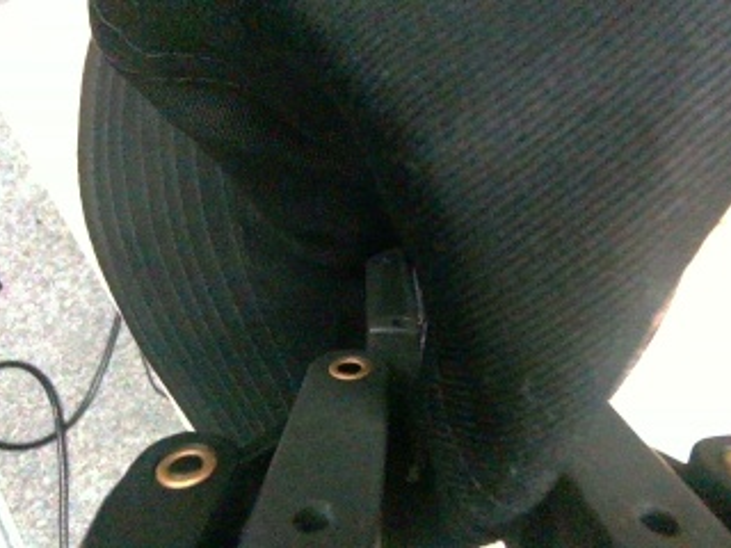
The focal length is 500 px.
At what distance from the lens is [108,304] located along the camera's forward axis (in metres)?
0.964

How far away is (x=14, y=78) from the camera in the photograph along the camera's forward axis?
33.6 centimetres

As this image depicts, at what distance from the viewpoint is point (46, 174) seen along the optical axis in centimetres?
32.2

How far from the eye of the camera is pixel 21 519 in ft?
2.919

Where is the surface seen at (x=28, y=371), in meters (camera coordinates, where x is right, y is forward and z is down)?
(-0.641, 0.943, 0.185)

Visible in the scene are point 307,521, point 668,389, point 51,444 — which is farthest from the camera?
point 51,444

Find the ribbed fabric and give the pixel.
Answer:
[524,206]

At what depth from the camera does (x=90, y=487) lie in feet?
2.939

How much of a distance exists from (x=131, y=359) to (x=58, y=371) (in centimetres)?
14.2

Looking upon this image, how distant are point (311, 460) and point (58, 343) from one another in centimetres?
106.9

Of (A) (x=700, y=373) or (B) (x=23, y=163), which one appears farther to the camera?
(B) (x=23, y=163)

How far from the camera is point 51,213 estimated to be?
39.68 inches

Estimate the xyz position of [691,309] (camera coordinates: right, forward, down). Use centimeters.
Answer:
(18.9, 28.4, 2.1)

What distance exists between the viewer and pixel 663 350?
281 millimetres

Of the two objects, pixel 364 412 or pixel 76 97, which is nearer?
pixel 364 412

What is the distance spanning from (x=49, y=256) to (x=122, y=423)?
36.7cm

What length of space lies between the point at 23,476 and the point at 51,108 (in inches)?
33.72

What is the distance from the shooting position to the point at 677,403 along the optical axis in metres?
0.274
